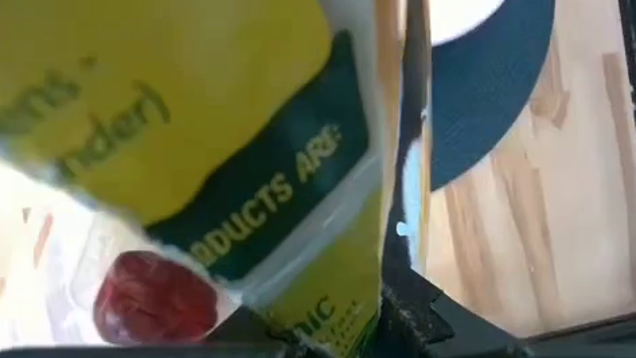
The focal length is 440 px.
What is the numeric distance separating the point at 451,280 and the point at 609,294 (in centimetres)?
15.7

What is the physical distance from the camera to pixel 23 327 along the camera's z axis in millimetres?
347

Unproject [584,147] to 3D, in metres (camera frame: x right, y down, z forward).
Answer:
(0.243, -0.029, 0.409)

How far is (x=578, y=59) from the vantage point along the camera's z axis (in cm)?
40.3

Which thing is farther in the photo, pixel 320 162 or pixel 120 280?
pixel 120 280

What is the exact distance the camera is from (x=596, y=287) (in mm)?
418

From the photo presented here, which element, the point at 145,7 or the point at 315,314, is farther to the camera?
the point at 315,314

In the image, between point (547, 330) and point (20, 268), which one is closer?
point (20, 268)

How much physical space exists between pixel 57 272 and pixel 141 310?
11.3 cm

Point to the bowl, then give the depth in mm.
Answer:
(488, 81), 388 mm

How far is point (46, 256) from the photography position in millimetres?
347

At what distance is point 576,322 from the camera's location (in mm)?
416

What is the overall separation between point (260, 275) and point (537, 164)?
39.9cm

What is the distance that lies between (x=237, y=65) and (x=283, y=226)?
0.076 feet

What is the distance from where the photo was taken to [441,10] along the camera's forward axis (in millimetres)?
340

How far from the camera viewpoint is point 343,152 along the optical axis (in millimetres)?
62

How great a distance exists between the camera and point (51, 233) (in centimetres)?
34.7

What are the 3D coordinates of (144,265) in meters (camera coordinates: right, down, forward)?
(-0.126, 0.063, 0.308)
